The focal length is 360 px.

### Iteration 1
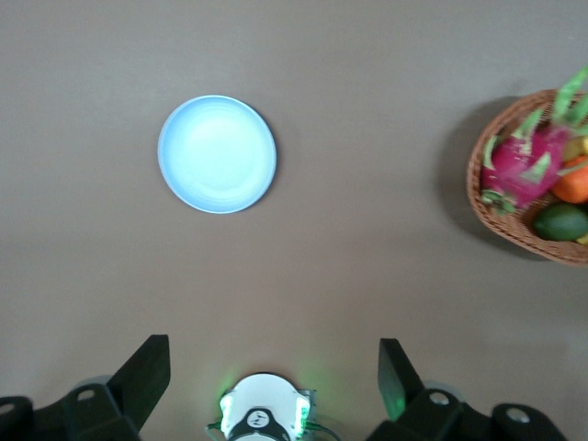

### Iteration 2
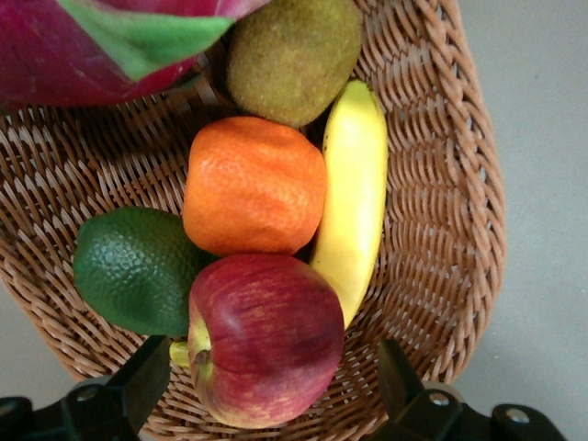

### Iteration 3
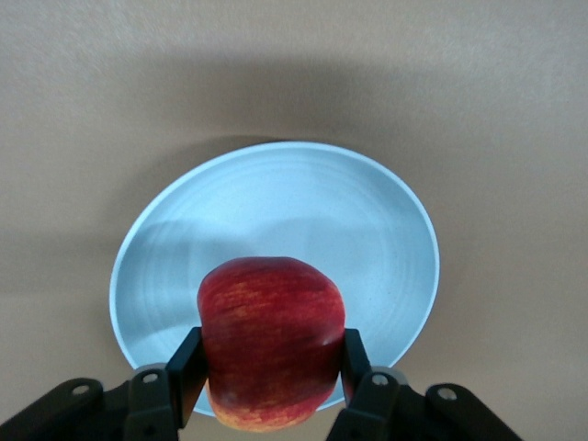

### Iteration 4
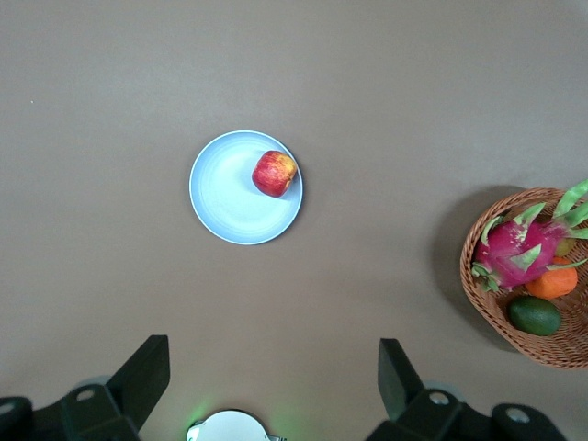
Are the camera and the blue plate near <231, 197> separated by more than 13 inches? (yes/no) yes
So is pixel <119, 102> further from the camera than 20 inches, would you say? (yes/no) yes
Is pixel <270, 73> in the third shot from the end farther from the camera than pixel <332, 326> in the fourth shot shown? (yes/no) no
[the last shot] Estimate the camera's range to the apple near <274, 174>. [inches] 22.1
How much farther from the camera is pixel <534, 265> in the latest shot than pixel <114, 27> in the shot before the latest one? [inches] 13.8
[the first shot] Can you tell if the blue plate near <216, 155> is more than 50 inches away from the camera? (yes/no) no
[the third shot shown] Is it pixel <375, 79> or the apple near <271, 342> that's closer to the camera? apple near <271, 342>
